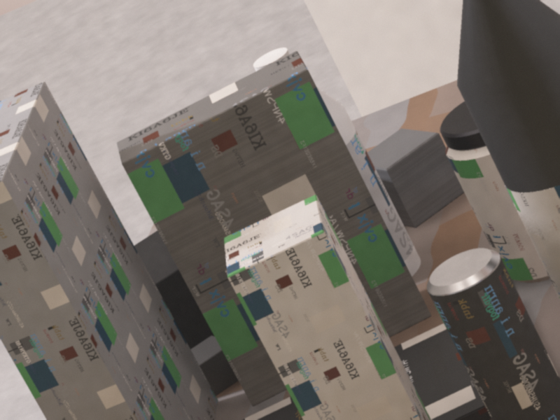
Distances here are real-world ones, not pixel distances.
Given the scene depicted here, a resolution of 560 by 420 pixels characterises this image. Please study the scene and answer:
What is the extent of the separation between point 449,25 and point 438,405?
62.01 inches

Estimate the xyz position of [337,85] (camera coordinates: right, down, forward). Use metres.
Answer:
(0.114, -0.248, 4.954)

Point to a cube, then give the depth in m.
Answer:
[416, 174], 2.107 m

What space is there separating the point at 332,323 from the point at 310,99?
0.296m

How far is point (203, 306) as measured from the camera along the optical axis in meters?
1.911

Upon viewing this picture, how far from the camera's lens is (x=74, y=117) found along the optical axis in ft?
18.409

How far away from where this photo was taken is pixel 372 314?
1664 millimetres

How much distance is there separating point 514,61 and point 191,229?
0.373m

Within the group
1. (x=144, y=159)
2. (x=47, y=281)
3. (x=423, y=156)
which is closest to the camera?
(x=47, y=281)

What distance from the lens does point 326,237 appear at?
5.252ft

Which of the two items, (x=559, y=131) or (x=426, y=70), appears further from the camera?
(x=426, y=70)

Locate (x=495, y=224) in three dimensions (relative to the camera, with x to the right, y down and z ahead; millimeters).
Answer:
(163, 11, 1888)

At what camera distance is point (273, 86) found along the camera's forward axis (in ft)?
6.120

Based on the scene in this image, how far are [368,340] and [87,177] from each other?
34.9 centimetres

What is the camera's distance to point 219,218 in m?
1.891

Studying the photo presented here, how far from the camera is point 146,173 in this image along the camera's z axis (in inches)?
73.72

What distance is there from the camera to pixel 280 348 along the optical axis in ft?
5.332

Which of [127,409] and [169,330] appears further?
[169,330]
